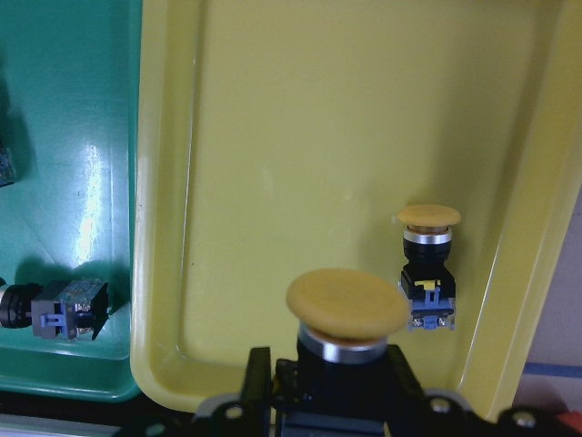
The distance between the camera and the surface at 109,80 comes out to 27.1 cm.
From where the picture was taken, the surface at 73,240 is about 30.0 cm away.
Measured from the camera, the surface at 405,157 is 27.5 cm away.
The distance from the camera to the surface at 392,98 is 26.6 cm.
